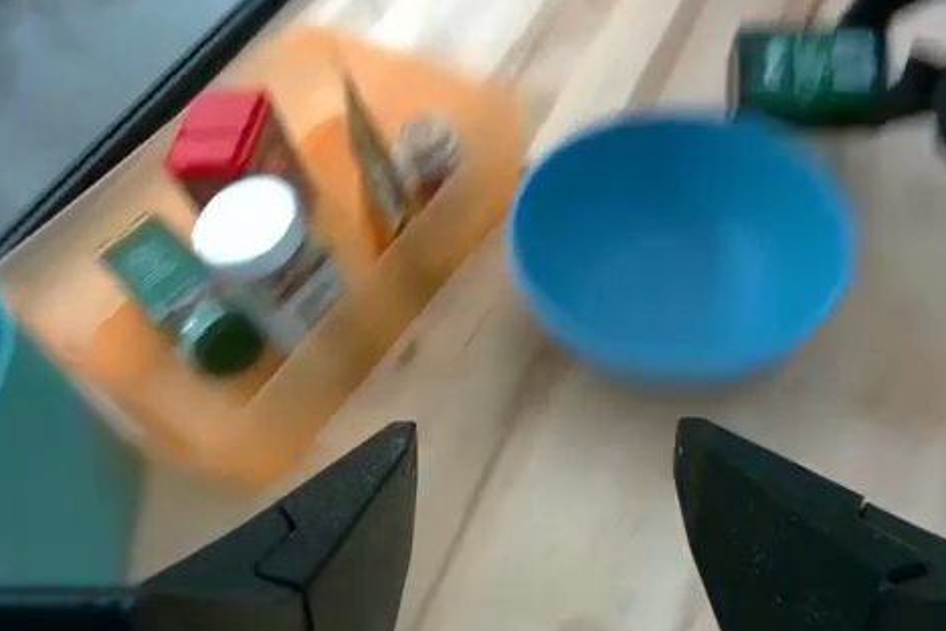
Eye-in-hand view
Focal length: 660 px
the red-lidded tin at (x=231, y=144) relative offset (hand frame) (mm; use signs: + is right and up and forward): -146, 31, 259
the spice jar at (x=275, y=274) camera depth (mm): 277
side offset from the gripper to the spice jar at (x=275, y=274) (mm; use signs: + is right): -100
